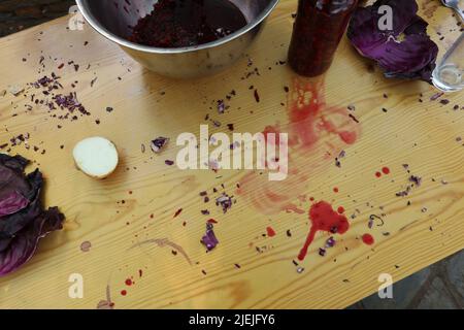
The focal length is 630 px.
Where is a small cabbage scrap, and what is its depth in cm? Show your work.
Position in the image: (209, 237)
Endpoints: (209, 223), (210, 250)
Size in the image = √((210 − 209)² + (250 − 223)²) = 27 px
Real size ≈ 3.5 cm
Depth = focal length × real size / size in the image = 630 × 3.5 / 27 = 81.7 cm
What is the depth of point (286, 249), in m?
0.82
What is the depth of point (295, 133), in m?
0.89
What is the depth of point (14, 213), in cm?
81.4
